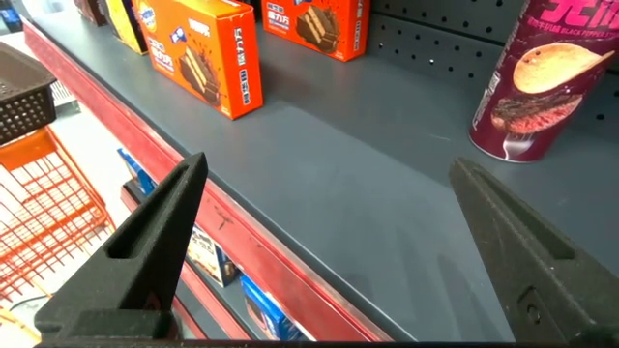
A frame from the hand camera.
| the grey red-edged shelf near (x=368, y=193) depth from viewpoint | 0.25 m |
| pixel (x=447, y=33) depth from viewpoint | 0.38 m |
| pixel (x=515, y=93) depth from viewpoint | 0.25 m |
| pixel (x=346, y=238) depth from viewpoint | 0.22 m |
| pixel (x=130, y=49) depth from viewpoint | 0.46 m |
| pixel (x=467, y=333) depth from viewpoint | 0.18 m |
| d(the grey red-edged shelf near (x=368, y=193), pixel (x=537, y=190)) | 0.14 m |
